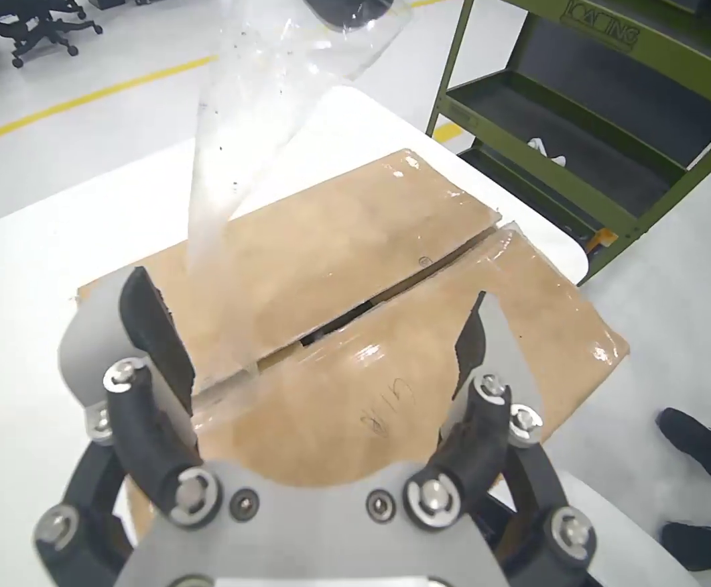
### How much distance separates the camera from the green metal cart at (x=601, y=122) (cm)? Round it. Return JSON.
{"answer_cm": 97}

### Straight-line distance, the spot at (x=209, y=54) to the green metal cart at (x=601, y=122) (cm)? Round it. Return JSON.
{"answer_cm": 224}

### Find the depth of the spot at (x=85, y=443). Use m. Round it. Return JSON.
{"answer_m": 0.29}

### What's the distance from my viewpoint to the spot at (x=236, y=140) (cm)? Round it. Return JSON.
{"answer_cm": 10}

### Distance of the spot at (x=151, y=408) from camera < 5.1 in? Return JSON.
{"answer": true}

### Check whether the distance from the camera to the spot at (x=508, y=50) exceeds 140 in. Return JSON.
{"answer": false}

